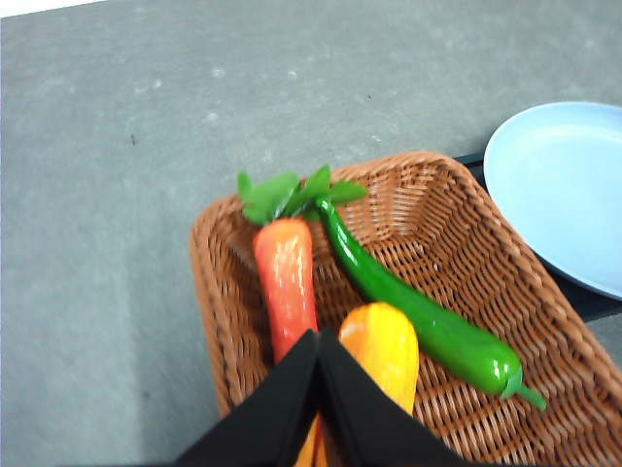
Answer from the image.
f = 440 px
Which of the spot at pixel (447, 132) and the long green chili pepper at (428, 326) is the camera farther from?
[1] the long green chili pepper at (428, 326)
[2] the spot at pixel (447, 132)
2
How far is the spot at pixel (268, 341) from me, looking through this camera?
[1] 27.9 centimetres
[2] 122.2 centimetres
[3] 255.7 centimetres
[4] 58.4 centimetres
1
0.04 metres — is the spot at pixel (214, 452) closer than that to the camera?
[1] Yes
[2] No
2
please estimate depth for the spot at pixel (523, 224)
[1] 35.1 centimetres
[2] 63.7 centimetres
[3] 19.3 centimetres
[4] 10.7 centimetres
1
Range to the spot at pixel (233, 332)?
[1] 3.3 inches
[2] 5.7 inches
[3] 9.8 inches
3
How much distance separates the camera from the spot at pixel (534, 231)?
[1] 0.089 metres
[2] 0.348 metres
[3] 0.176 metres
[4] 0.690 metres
2
